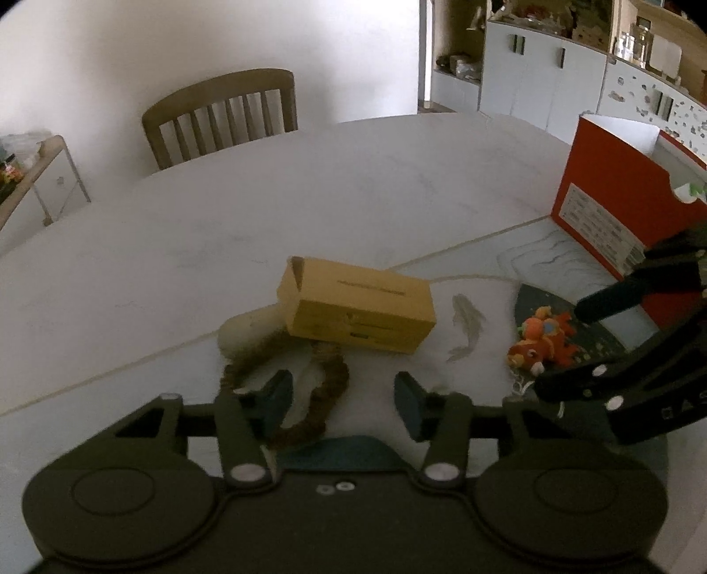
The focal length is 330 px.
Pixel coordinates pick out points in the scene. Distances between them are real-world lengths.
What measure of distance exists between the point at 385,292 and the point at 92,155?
1.05m

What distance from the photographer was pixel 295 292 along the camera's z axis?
0.522ft

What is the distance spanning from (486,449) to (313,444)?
85 millimetres

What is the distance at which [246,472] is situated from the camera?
0.199 feet

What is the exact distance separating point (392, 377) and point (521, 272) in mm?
129

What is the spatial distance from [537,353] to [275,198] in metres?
0.25

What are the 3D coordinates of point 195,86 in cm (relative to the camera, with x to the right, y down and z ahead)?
(-38.6, -57.2, 68.3)

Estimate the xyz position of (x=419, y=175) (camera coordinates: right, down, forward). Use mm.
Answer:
(76, -129, 314)

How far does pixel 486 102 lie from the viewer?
72.31 inches

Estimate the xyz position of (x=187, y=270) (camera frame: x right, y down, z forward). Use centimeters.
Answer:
(-12.0, -2.7, 24.1)

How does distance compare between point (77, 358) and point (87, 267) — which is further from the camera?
point (87, 267)

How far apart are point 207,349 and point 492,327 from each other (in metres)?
0.17

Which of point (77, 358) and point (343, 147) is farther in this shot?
point (343, 147)

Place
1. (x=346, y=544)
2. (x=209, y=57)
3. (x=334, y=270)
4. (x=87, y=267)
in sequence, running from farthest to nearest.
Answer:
(x=209, y=57) > (x=87, y=267) > (x=334, y=270) > (x=346, y=544)

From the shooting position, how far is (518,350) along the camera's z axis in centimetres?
16.9

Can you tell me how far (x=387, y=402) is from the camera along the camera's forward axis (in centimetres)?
16.6

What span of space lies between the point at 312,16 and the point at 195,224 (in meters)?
0.90

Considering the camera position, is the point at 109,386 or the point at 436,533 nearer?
the point at 436,533

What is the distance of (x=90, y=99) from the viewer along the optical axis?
2.006 feet

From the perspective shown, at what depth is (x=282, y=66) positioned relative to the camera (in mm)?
814

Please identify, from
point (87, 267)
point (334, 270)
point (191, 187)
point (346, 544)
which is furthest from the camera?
point (191, 187)

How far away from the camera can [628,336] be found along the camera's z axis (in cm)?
17.7

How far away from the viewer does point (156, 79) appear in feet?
2.23
